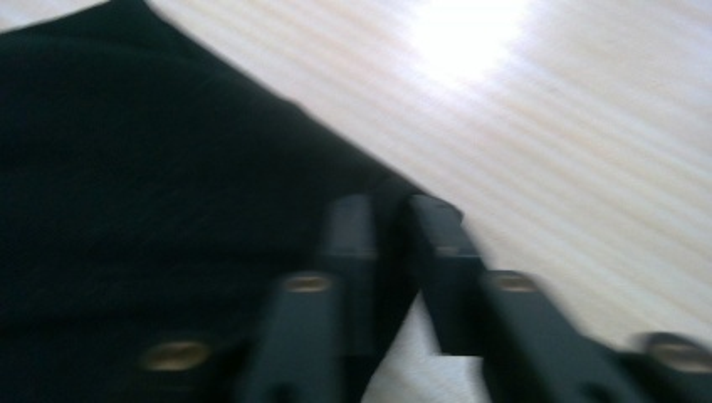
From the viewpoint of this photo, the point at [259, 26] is 16 cm away.
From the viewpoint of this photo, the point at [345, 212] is 9 cm away.
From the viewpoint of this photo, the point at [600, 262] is 13 cm away.
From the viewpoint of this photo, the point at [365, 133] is 14 cm away.
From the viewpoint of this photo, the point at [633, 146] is 16 cm away.
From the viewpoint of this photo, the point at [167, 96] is 13 cm away.
